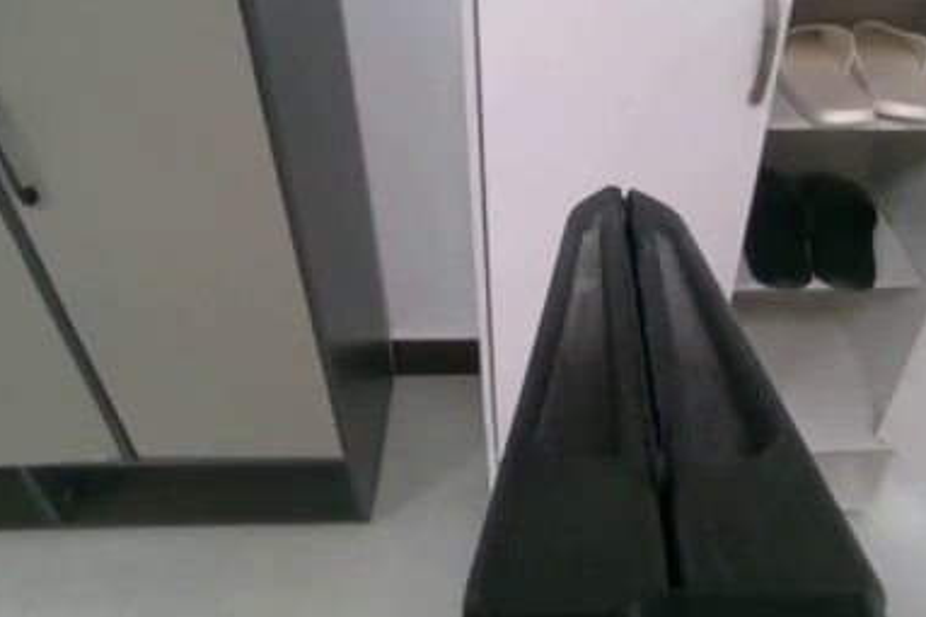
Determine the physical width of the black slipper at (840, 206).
7.2 centimeters
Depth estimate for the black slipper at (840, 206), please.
90.9 centimeters
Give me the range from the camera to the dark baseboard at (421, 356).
116.5 centimeters
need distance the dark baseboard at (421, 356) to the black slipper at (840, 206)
60.8 centimeters
